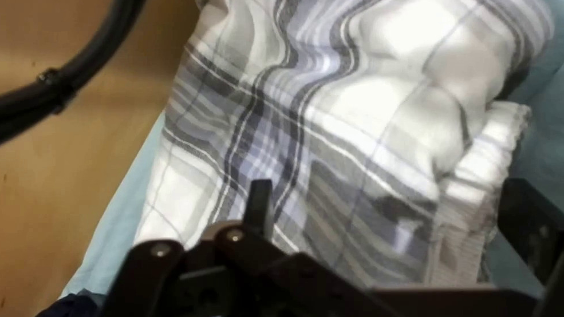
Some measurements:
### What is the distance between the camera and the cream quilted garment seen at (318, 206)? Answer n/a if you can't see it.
n/a

